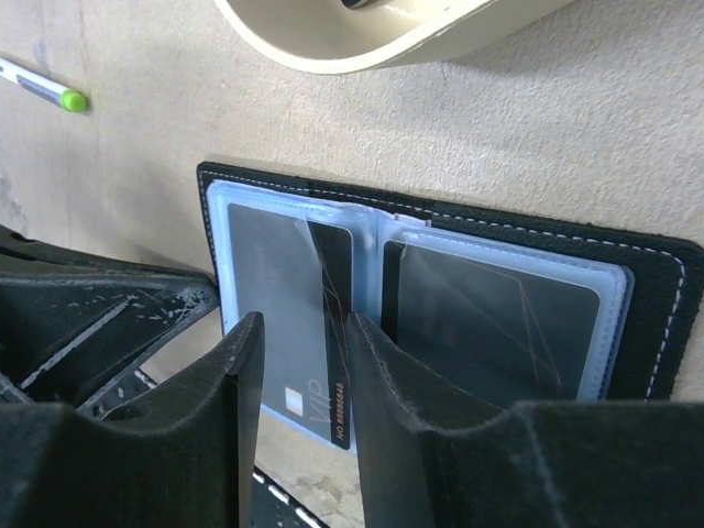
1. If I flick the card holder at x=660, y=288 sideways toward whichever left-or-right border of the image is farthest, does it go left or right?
left
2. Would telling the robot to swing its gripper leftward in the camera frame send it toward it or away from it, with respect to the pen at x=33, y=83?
toward it
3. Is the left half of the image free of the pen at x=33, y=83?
no
